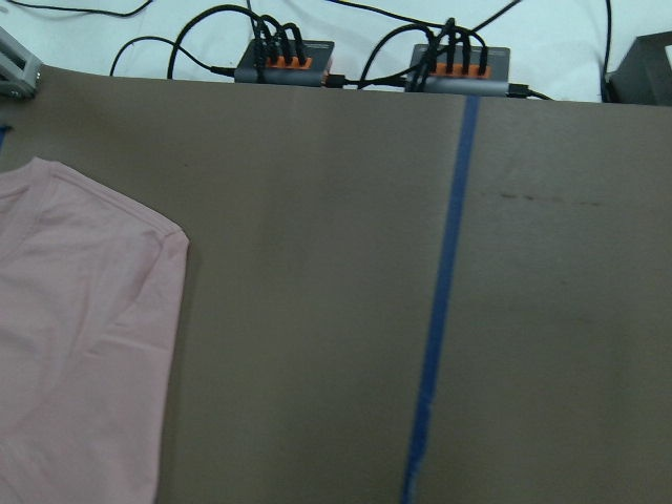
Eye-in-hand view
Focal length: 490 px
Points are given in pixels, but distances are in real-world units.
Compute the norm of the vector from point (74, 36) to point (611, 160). 23.7 inches
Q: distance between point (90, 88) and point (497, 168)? 13.9 inches
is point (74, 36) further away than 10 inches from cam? Yes
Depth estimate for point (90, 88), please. 16.9 inches
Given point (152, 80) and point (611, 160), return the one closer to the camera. Point (611, 160)
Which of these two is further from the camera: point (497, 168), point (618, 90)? Point (618, 90)
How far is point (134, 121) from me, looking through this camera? 16.2 inches
